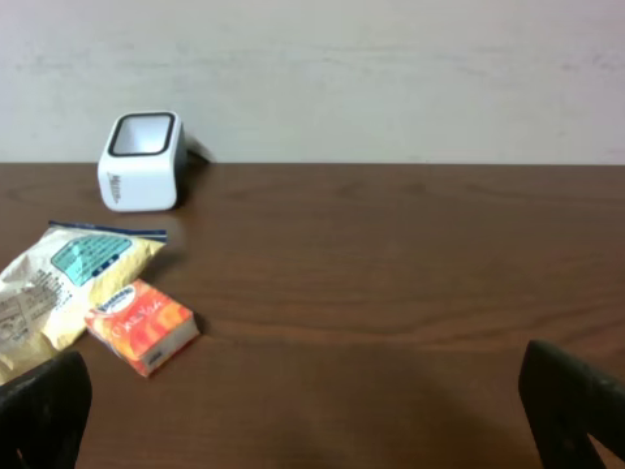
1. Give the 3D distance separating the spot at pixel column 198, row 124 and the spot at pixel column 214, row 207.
15.5 centimeters
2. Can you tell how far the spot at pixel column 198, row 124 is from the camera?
59.4 centimeters
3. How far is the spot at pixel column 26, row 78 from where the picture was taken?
56.5 centimeters
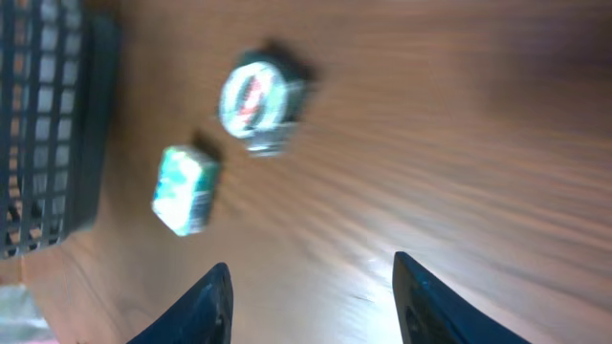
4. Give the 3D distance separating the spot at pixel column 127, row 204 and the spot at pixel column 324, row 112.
32.5 centimeters
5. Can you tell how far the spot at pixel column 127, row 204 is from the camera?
41.4 centimeters
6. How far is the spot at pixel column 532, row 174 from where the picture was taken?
15.6 centimeters
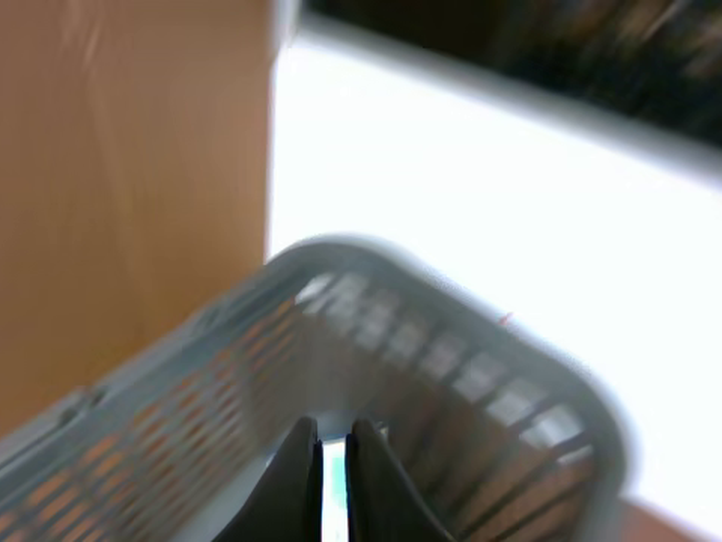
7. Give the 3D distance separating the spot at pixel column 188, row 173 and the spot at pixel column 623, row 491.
44.9 centimeters
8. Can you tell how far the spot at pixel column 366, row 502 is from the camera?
6.2 centimeters
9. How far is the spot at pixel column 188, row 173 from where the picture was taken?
48.6 centimeters
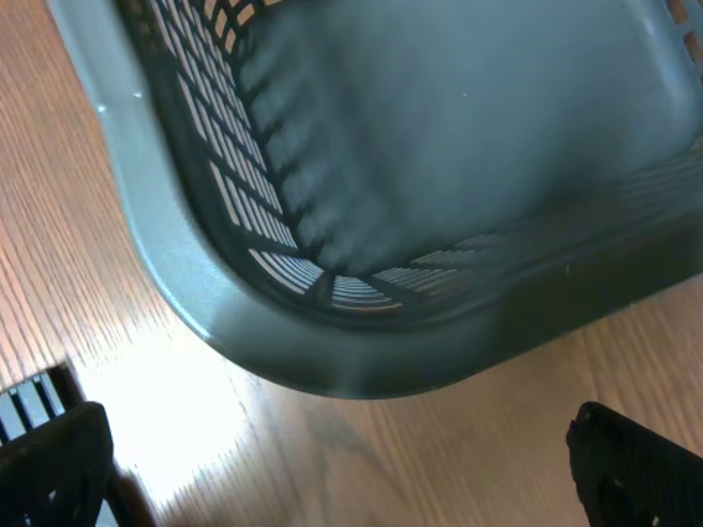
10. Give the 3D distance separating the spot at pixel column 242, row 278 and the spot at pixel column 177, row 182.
3.7 centimeters
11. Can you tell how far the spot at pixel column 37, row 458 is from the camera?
7.2 centimeters
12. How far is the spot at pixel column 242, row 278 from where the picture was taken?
14.8 centimeters
